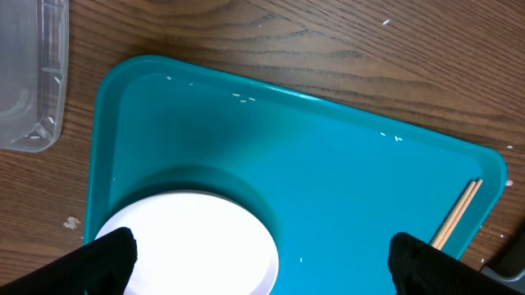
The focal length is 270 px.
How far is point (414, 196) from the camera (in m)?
0.293
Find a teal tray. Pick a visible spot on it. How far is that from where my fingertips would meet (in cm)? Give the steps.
Where the fingertips would meet: pixel (260, 242), depth ≈ 9.5 cm
Teal tray: pixel (347, 177), depth ≈ 27.6 cm
Forward = object depth − fingertip depth = 27.6 − 9.5 = 18.1 cm
Right of the fingertips ≈ 8.8 cm
Down from the fingertips ≈ -0.3 cm
Total distance = √(forward² + right² + down²) = √(18.1² + 8.8² + (-0.3)²) = 20.1 cm
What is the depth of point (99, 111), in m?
0.219
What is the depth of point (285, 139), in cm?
25.5
